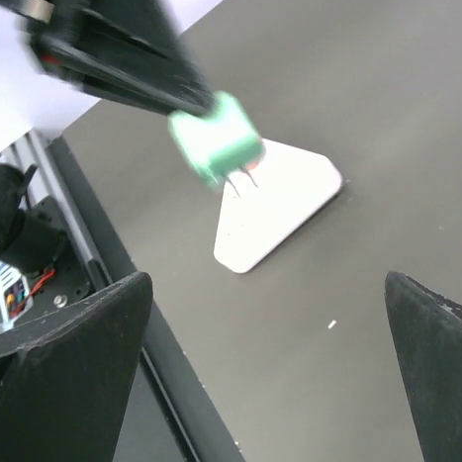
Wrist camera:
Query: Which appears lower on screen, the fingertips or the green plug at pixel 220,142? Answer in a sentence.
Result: The fingertips are lower in the photo.
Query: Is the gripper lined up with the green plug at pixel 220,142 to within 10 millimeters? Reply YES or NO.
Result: NO
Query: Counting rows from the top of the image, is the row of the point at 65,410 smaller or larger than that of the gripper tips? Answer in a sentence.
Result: The row number is larger for the point at 65,410.
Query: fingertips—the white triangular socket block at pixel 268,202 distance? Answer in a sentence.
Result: Measured at the fingertips, my distance to the white triangular socket block at pixel 268,202 is 210 millimeters.
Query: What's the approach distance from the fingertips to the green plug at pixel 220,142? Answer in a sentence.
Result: The gripper's remaining advance to be level with the green plug at pixel 220,142 is 105 millimeters.
